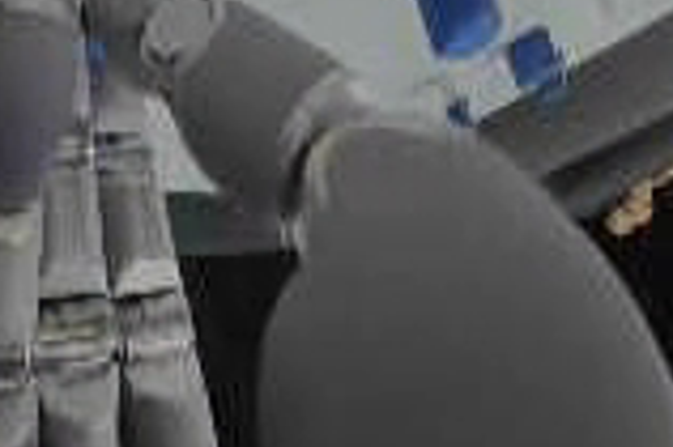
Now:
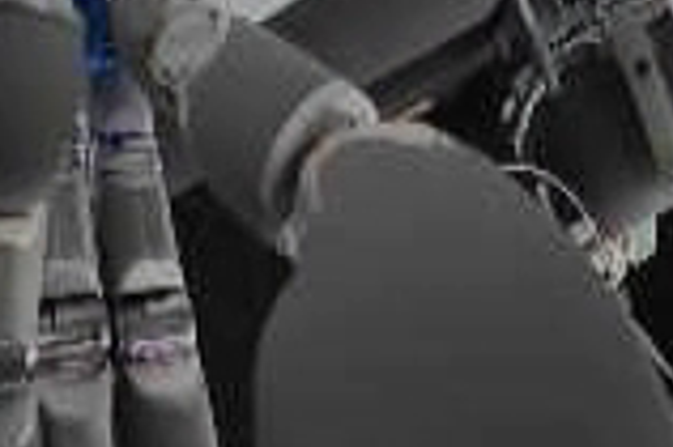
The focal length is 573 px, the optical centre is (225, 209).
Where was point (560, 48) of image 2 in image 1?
out of view
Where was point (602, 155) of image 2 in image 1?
out of view
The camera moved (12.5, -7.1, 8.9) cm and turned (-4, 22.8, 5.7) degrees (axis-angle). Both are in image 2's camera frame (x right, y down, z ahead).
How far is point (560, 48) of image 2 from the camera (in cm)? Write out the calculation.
Same point in image 1: out of view, so can't triangulate
Depth ≈ 113.9 cm
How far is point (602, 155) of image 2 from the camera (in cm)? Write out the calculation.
Same point in image 1: out of view, so can't triangulate
Depth ≈ 106.4 cm
